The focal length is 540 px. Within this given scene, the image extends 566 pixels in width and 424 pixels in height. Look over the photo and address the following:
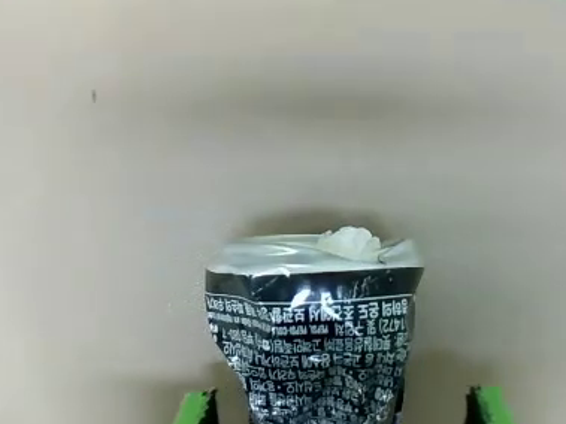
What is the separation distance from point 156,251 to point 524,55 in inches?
5.34

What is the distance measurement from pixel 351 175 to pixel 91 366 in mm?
107

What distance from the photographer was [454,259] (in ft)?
0.533

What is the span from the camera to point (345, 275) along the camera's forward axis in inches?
4.55

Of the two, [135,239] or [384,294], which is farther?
[135,239]

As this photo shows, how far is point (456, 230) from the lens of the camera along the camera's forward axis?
0.532 ft

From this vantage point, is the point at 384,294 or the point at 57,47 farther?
the point at 57,47

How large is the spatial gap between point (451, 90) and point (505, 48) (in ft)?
0.080

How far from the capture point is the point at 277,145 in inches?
6.52

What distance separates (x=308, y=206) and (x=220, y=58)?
0.055 metres

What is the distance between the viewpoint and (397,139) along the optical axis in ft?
0.536

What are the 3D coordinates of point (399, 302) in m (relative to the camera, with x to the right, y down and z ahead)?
(0.026, 0.020, 0.118)

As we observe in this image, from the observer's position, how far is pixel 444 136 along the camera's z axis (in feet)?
0.532

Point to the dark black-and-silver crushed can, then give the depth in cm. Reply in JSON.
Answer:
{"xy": [308, 391], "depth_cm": 11.8}

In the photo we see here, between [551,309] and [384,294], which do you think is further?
[551,309]

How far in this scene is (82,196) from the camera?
0.170m

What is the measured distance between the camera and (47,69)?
0.560ft

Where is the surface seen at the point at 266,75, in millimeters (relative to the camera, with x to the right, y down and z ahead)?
(-6, -43, 166)
